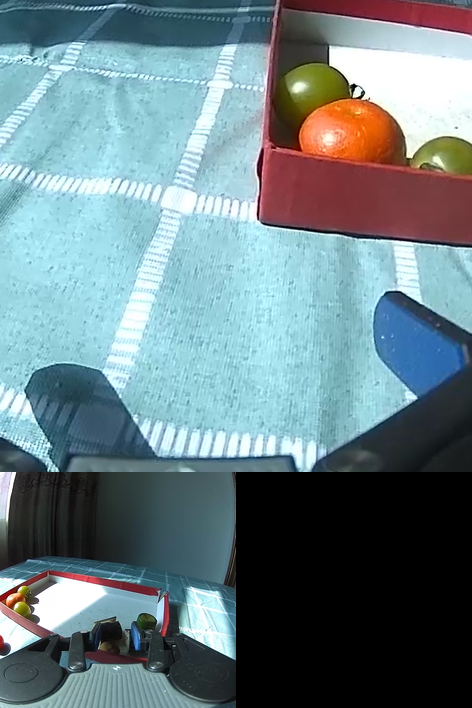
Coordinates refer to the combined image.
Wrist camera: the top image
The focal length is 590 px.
Q1. What distance separates the spot at pixel <419, 117> from the camera?
A1. 295 mm.

Q2. Is the spot at pixel <170, 312> nearer the camera than the spot at pixel <183, 208>, or is it the reverse?
A2. The spot at pixel <170, 312>.

Q3. Estimate the true distance between the spot at pixel <170, 312> and the teal checked cloth at <5, 157>.
A3. 115 mm.

Q4. Depth of the teal checked cloth at <5, 157> from the viewer?
A4. 247 mm.

Q5. what is distance of the spot at pixel <456, 433> to the camera
A5. 74 mm.

Q6. In terms of distance to the camera, which is greater: the spot at pixel <14, 201> or the spot at pixel <16, 382>?
A6. The spot at pixel <14, 201>.

Q7. If I'm looking through this camera, how far away is the spot at pixel <268, 211>?
A7. 220 mm.

